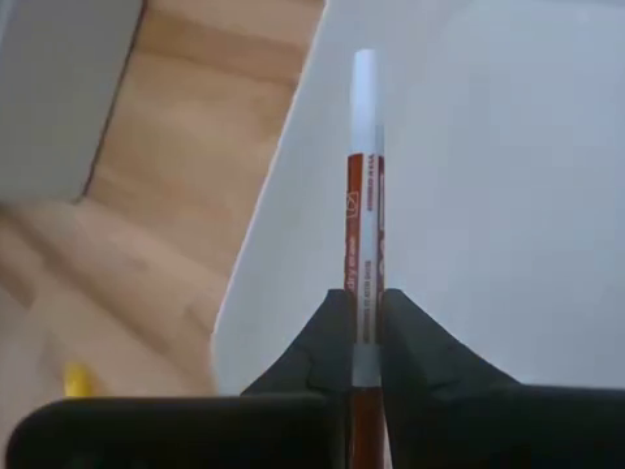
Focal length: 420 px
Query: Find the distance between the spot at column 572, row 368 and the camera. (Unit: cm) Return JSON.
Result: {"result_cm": 16.0}
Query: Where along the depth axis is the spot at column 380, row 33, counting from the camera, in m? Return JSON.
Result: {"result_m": 0.208}
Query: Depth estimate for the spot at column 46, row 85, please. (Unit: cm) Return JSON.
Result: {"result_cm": 26.1}
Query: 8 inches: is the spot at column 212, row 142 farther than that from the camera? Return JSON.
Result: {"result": true}
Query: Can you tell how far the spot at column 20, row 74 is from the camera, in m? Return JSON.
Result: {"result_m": 0.246}
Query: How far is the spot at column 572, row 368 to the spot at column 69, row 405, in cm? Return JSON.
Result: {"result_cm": 17.8}
